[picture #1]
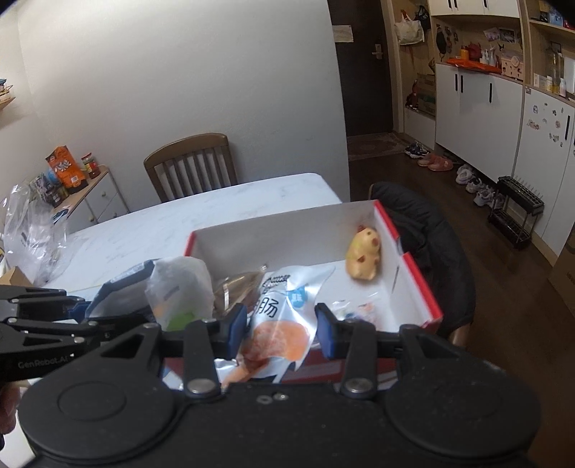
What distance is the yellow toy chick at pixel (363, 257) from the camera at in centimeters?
36.5 cm.
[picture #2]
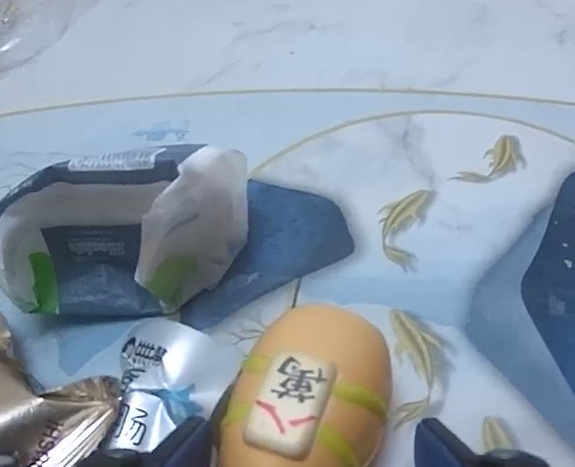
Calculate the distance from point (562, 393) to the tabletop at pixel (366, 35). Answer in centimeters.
28.6 cm.
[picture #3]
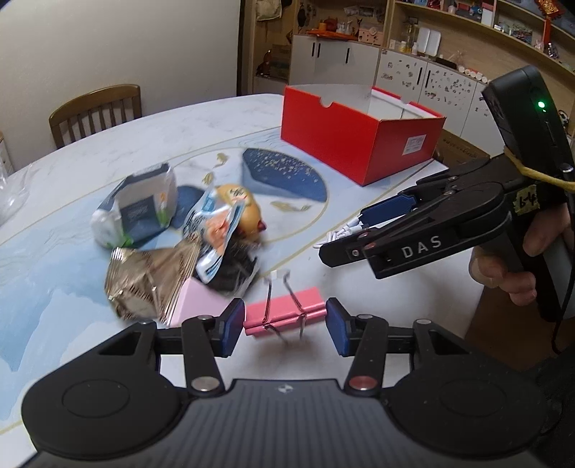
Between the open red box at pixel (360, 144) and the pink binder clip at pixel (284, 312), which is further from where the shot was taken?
The open red box.
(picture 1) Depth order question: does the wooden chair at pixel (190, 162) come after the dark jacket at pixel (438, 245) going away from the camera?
Yes.
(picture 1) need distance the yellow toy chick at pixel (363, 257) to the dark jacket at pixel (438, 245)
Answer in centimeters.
13.6 cm.
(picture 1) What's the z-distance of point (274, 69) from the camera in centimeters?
105.3 cm.
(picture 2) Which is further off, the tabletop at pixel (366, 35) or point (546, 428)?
The tabletop at pixel (366, 35).
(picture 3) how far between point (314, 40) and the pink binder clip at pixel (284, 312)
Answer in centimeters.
275.4 cm.
